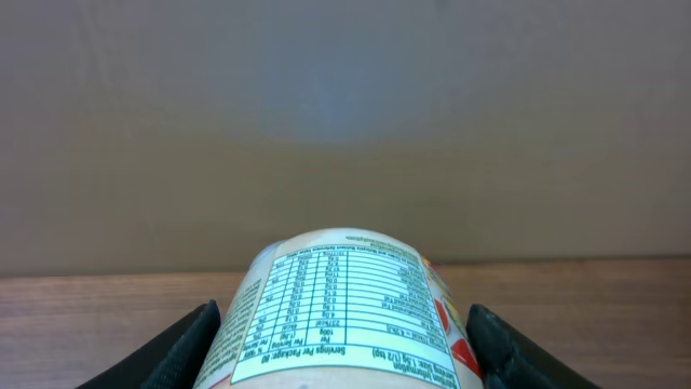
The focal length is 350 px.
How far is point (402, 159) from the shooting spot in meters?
0.225

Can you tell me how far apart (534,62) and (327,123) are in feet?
0.389

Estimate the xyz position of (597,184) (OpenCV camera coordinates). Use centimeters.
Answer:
(19.1, -0.7, 26.0)

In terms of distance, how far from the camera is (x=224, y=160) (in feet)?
0.695

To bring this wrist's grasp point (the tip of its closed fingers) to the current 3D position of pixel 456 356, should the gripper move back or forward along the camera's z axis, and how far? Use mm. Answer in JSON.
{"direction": "back", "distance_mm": 25}

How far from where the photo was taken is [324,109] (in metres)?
0.196

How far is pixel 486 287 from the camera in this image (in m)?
0.299

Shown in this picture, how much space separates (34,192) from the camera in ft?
0.699

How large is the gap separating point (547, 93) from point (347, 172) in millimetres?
128

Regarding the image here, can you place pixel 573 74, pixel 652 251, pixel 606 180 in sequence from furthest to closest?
pixel 652 251 → pixel 606 180 → pixel 573 74

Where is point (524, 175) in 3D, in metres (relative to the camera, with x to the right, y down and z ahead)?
(0.128, -0.013, 0.246)

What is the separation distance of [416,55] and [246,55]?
86mm

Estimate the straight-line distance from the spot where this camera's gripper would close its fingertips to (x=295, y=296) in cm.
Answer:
2.7

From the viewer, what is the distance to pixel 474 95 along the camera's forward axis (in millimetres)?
200

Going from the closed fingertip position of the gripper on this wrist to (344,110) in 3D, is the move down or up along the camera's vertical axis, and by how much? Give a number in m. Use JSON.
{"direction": "up", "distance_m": 0.082}

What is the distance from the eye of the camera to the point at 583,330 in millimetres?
277

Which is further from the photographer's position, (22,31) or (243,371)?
(22,31)

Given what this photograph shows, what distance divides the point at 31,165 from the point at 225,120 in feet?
0.385

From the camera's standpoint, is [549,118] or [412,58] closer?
[412,58]

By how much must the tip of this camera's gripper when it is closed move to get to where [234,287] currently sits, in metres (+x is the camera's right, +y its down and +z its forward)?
(-0.085, 0.040, 0.181)

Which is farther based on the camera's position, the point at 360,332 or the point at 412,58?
the point at 412,58

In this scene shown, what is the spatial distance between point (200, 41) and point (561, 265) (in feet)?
1.134

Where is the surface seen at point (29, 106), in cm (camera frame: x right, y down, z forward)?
(-16.0, -4.4, 17.7)

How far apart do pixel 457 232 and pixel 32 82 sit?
0.921 feet

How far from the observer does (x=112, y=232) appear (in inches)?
9.52

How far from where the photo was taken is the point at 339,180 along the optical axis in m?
0.233

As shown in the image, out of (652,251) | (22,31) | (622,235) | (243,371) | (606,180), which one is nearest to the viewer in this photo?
(243,371)
